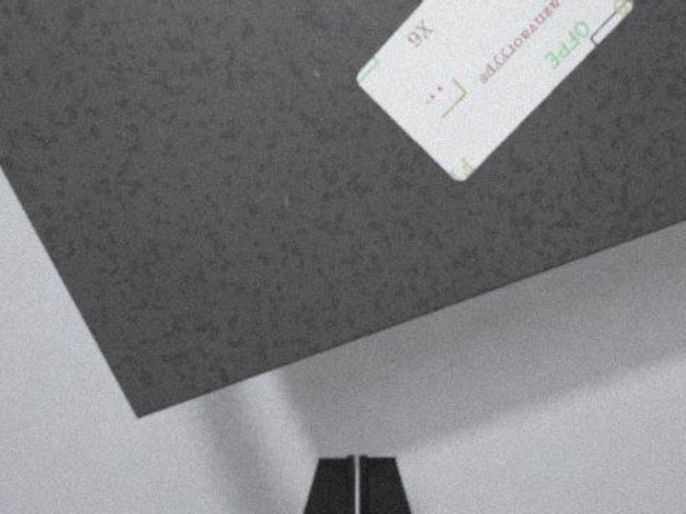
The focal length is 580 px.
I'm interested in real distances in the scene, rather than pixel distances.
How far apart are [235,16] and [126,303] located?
11.3cm

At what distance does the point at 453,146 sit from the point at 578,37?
57 mm

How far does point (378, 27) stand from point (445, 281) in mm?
96

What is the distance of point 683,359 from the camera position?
121.5cm

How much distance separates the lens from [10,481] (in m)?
1.280

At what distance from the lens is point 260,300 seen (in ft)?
0.745

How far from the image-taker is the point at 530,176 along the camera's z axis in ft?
0.705

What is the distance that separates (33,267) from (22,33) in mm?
1075

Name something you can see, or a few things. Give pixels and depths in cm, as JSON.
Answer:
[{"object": "card", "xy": [480, 69], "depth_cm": 20.4}]

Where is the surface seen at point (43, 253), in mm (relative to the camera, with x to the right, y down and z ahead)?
(-572, -7, 1148)

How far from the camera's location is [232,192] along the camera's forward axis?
0.216 m

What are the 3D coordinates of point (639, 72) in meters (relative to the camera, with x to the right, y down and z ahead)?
(0.107, -0.067, 0.205)

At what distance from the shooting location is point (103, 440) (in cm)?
125.5

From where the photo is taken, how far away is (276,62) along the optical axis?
204 mm

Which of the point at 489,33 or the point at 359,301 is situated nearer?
the point at 489,33

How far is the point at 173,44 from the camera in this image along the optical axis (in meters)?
0.203
